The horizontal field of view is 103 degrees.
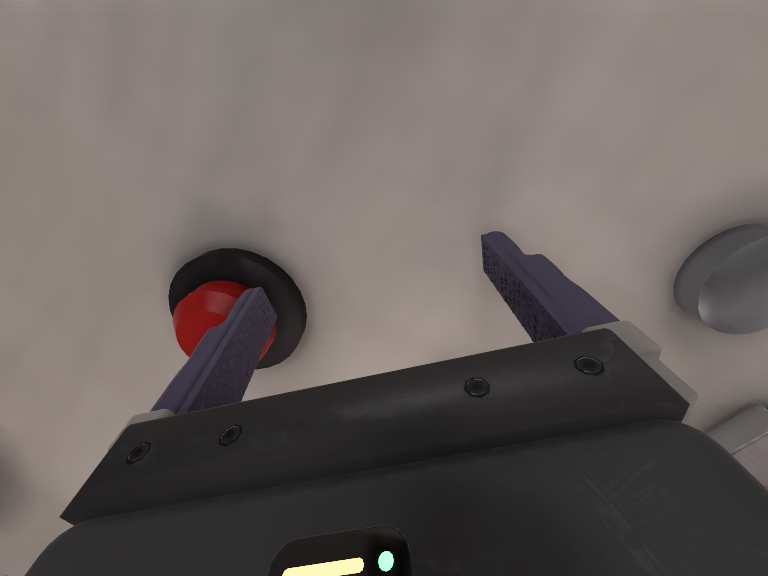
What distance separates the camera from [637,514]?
0.120ft

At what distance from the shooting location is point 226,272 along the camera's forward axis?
164 millimetres

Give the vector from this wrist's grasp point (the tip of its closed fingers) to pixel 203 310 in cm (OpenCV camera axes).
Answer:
(-8.4, 1.6, -0.2)

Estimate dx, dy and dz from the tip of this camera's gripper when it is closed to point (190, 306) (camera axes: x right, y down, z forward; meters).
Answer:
(-0.092, 0.014, 0.001)

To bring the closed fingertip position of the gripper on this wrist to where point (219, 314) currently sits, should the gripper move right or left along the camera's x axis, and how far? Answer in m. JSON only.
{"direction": "left", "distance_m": 0.076}

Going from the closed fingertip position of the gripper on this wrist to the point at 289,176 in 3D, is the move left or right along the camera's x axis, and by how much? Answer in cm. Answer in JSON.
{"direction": "left", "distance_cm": 4.3}

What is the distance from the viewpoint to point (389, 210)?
0.159 m

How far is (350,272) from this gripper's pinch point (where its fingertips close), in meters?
0.027

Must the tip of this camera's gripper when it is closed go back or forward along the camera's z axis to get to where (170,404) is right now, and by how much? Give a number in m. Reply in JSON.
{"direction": "back", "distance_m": 0.060}

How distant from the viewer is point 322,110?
5.55 inches

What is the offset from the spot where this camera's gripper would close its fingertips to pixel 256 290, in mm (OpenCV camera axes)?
(-57, 6, -4)

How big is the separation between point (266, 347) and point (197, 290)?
0.046 meters

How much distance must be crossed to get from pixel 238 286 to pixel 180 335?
0.038 meters

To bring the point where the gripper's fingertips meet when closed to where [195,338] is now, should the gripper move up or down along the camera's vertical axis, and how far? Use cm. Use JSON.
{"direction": "down", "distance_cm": 3.1}

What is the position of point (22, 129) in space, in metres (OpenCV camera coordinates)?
(-0.181, -0.079, 0.152)

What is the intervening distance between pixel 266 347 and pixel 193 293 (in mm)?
46

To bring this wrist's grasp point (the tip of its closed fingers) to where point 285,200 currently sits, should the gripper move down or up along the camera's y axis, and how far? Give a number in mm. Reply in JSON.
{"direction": "up", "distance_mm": 41}

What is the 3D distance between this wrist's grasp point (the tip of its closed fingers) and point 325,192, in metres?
0.051

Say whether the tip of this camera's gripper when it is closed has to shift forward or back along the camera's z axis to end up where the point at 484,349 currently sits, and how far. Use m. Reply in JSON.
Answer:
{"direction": "forward", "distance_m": 0.041}

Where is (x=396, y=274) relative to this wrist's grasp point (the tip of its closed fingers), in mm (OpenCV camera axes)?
(13, -3, 22)
